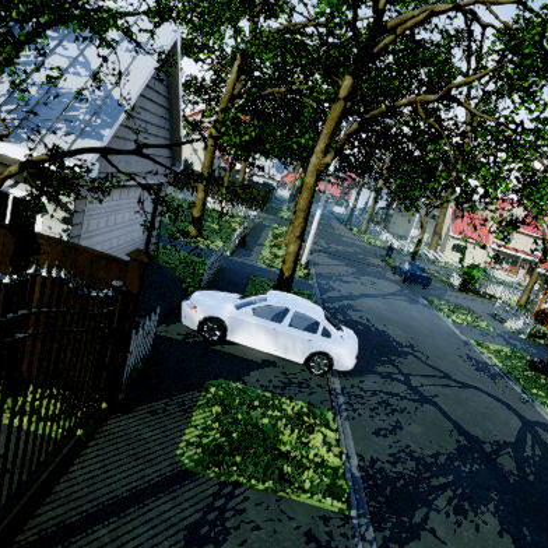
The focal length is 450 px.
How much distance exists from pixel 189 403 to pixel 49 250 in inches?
135

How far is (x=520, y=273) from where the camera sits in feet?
182

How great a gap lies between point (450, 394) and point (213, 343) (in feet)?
22.3

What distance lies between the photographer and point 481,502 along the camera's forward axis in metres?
7.60

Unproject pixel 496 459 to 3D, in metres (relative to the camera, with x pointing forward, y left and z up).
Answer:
(9.25, -4.88, -4.06)

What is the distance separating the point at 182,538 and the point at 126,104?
7.61 m

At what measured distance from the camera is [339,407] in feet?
32.1

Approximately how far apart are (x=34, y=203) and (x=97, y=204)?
7.41 feet

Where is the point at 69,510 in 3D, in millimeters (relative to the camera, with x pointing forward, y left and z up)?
(5286, 2353, -2761)

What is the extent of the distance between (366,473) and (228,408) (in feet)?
9.04

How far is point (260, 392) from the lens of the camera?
929cm

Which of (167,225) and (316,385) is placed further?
(167,225)

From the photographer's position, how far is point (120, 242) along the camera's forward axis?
39.6 feet

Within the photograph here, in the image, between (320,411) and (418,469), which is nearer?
(418,469)

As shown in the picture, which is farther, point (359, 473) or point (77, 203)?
point (77, 203)

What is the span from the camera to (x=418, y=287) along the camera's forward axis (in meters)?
29.1

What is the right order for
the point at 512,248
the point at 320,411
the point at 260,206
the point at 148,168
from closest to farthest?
the point at 320,411, the point at 148,168, the point at 260,206, the point at 512,248

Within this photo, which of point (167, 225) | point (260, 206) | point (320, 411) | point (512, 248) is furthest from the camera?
point (512, 248)

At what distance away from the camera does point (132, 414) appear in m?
7.40

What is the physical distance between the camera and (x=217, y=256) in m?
16.9

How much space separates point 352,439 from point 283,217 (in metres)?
41.8

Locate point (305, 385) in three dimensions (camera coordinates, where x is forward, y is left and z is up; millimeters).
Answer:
(10321, -761, -2618)

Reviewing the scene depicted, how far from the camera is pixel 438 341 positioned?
17.3 m
